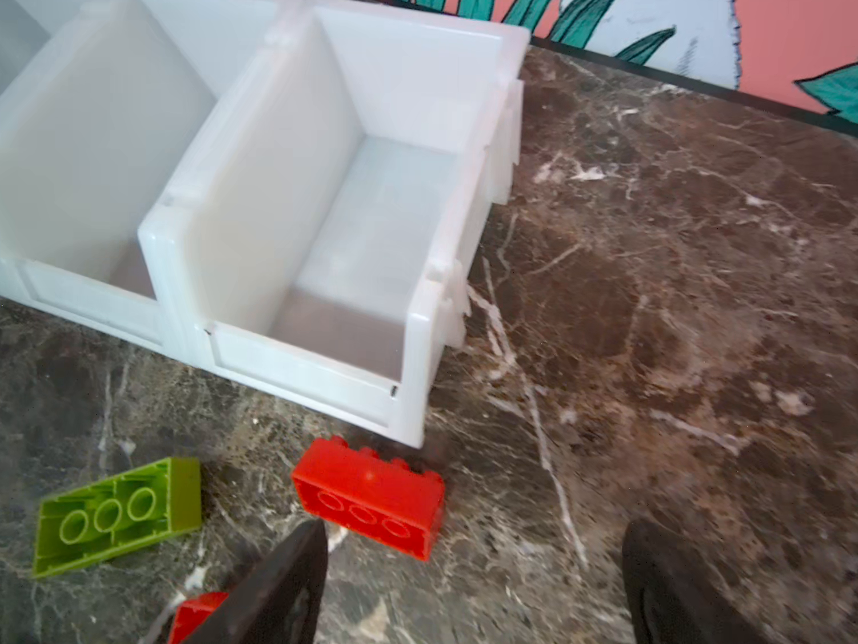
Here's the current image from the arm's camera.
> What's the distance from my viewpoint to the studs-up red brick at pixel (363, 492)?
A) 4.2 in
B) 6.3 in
B
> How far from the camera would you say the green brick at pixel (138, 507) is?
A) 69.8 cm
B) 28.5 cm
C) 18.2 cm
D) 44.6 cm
C
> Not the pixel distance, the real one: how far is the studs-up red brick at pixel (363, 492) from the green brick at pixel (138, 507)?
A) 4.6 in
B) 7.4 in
A
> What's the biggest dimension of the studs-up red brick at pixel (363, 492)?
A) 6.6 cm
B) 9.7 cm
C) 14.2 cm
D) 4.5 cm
A
